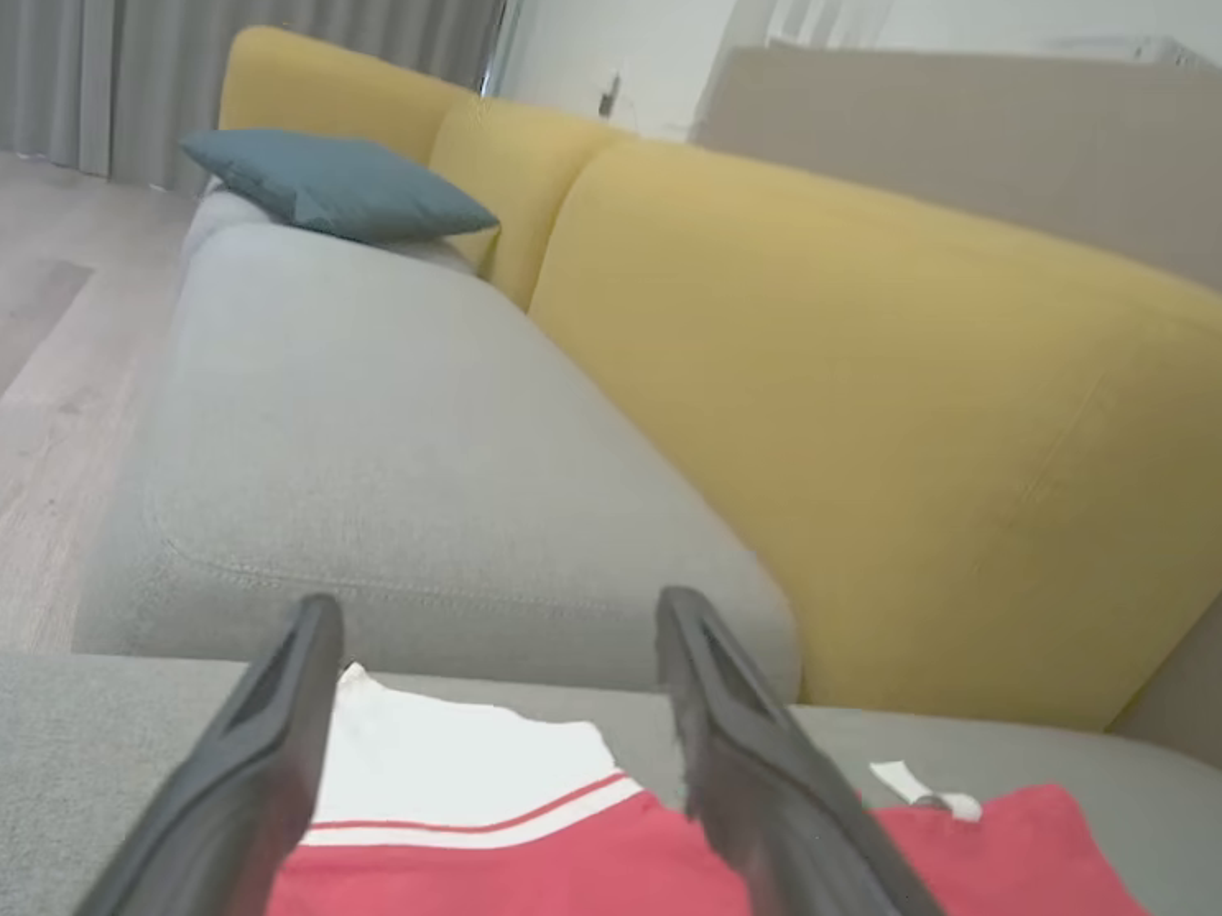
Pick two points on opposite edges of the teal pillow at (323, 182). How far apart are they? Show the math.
Real span ≈ 62.7 cm
Opposite edges: (187, 155), (495, 217)
Span in the image = sqrt((495 - 187)^2 + (217 - 155)^2) = 314 px
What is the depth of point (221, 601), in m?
0.506
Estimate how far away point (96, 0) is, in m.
2.797
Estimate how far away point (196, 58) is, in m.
2.992
